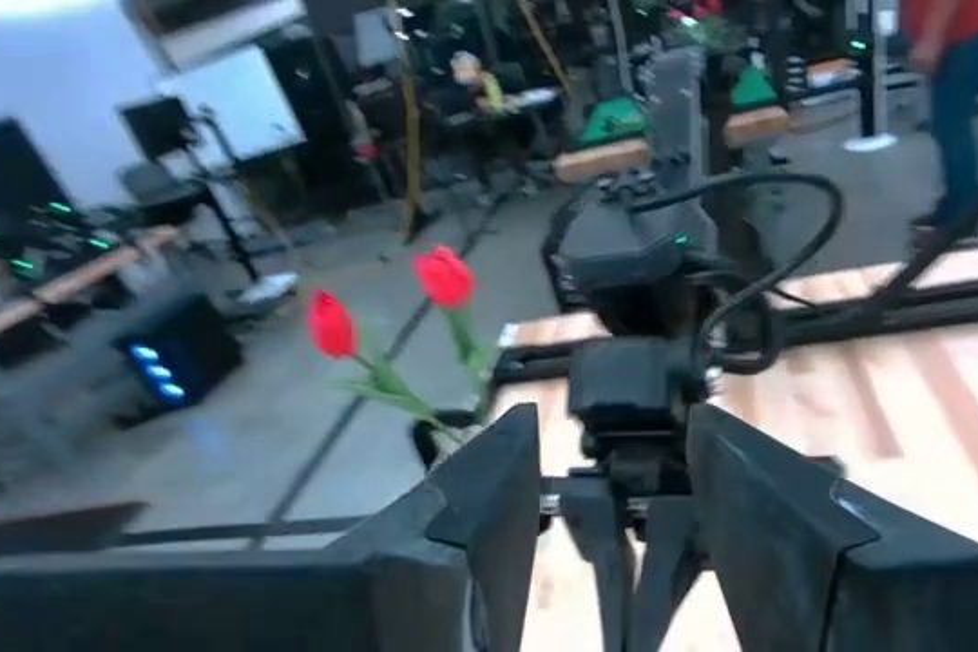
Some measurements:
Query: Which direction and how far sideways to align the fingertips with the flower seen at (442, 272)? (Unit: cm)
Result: 9.7 cm left
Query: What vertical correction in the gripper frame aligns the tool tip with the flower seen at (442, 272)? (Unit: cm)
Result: 5.0 cm down
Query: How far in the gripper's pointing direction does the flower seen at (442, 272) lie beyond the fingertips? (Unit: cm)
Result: 32.1 cm
